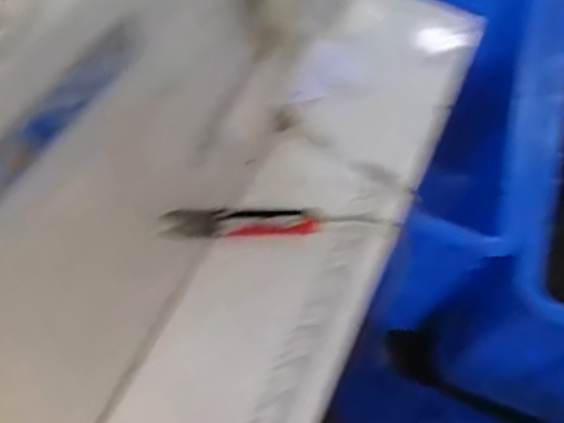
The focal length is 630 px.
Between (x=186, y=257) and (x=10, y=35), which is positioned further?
(x=186, y=257)

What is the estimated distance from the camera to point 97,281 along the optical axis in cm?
38.2

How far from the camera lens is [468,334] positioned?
658 mm

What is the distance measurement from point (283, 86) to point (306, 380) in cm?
21.0

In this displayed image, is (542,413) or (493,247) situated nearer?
(493,247)

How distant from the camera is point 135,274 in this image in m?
0.393

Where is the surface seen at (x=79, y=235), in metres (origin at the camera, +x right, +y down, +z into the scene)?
(-0.128, 0.015, 0.382)

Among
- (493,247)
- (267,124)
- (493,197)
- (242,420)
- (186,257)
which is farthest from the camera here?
(493,197)

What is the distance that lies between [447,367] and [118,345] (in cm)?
44.3

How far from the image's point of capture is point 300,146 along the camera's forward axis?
48.1 centimetres

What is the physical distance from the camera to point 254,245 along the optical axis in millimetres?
426

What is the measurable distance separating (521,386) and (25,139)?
1.934 feet

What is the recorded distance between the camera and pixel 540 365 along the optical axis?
0.617 meters

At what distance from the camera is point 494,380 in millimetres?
673

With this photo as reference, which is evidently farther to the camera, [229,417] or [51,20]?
[229,417]

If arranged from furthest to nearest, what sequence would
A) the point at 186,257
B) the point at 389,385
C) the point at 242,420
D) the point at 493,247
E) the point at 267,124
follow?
the point at 389,385
the point at 493,247
the point at 267,124
the point at 186,257
the point at 242,420

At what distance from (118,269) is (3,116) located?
0.677ft

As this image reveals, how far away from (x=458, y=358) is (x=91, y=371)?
446 millimetres

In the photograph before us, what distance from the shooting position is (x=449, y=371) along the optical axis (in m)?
0.705

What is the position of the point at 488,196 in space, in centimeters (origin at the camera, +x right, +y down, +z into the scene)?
(19.5, -1.2, 63.8)

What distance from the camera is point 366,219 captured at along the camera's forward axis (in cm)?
46.0

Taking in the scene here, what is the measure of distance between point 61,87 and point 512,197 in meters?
0.495

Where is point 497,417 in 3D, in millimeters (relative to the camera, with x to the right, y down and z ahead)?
(266, 260, 806)
